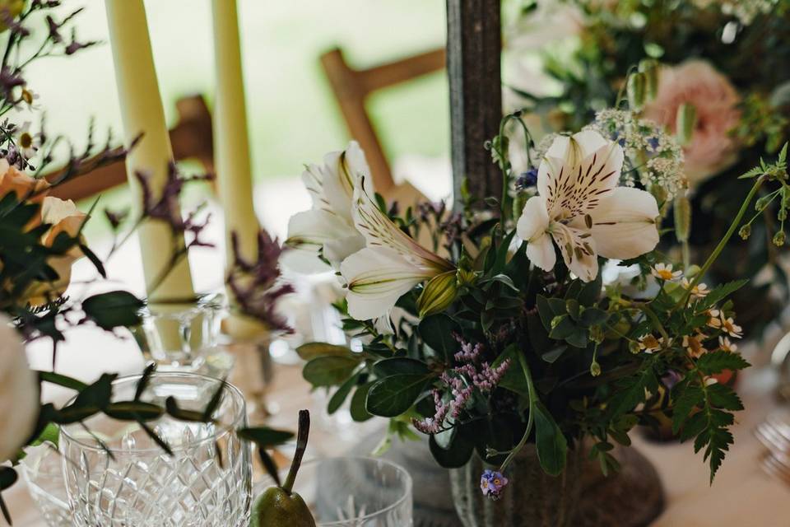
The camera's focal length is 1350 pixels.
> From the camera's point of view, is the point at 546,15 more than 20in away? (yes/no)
Yes
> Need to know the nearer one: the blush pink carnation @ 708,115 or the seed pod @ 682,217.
The seed pod
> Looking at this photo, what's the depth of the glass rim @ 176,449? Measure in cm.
About 63.2cm
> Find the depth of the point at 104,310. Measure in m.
About 0.550m
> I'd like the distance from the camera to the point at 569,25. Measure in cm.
About 106.7cm
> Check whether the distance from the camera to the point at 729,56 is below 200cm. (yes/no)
Yes
